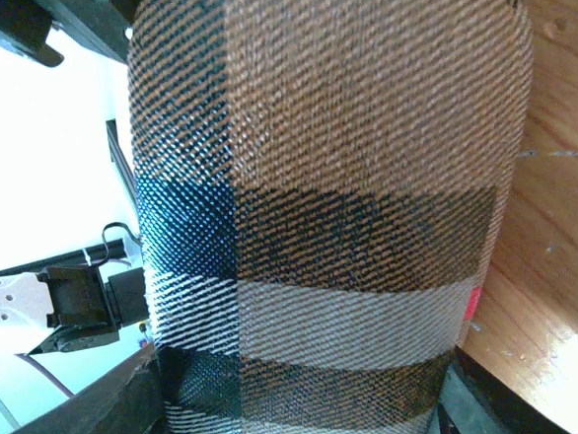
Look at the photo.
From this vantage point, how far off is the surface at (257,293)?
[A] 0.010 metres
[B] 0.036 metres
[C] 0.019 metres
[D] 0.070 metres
D
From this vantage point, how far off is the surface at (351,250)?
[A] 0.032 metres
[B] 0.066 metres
B
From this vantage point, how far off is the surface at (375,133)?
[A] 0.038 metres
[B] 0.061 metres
B
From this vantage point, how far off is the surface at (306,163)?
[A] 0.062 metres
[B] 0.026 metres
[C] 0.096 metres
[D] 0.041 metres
A
